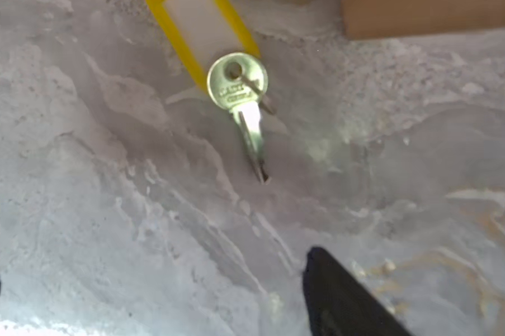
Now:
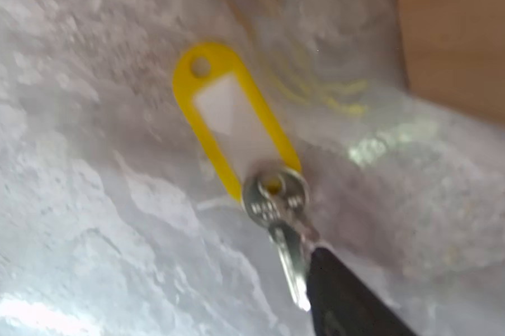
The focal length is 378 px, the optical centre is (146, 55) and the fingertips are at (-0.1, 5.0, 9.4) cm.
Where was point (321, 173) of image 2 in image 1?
[275, 60]
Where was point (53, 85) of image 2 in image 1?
out of view
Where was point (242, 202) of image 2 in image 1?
[208, 91]
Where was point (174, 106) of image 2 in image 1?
[144, 9]
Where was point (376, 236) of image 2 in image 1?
[321, 112]
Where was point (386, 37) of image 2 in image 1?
out of view
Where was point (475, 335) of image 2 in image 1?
[403, 188]
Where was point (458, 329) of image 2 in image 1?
[390, 184]
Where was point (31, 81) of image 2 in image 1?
out of view
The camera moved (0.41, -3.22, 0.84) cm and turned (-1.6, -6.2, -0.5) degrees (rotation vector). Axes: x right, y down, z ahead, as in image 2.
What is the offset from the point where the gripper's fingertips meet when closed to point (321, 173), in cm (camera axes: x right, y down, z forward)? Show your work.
Match in image 1: (275, 60)
Lens distortion: small
Corrected for the turn = (275, 60) rotated by (1.6, 6.2, 0.5) degrees = (323, 51)
Shift in y = 51 - 173 = -122 px
Pixels from centre = 51 - 55 = -4 px
Depth = (focal length · move down - pixels from centre · move ahead) / shift = (378 · (-3.22) - (-4) · 0.84) / (-122) = (-1217.16 - (-3.36)) / (-122) = -1213.8 / (-122) = 9.9 cm
Right of the camera ≈ 4.6 cm
Down from the camera ≈ 2.9 cm
From the fingertips = (right, down, depth) - fingertips = (4.6, 2.9, 9.9) - (-0.1, 5.0, 9.4) = (4.7, -2.1, 0.5) cm
Between the fingers? maybe
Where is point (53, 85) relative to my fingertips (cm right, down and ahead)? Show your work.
Match in image 1: out of view, so can't triangulate
Depth ≈ 12.6 cm
Right of the camera = (x - centre x) · depth / focal length = (53 - 146) · 12.6 / 378 = -3.1 cm
Down from the camera = (y - centre y) · depth / focal length = (85 - 55) · 12.6 / 378 = 1.0 cm
From the fingertips = (right, down, depth) - fingertips = (-3.1, 1.0, 12.6) - (-0.1, 5.0, 9.4) = (-3.0, -4.0, 3.2) cm
Between the fingers? no
